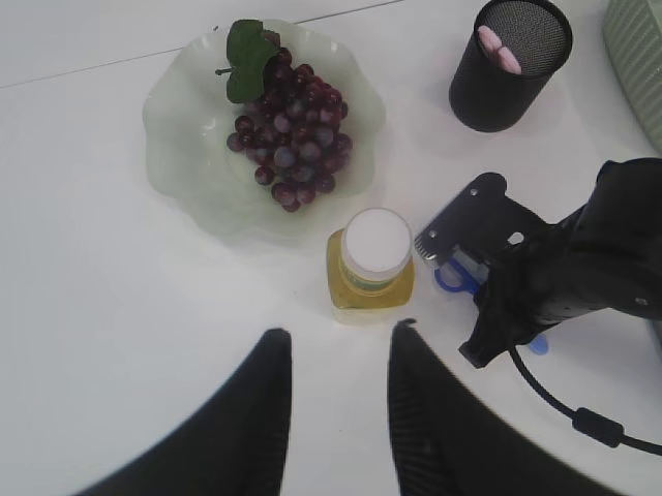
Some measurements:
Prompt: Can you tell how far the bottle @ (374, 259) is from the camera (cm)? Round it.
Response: 28

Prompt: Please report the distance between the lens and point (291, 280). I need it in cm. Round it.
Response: 49

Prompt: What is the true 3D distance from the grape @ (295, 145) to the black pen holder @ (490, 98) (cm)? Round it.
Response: 18

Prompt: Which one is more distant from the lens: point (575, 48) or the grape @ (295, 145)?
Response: point (575, 48)

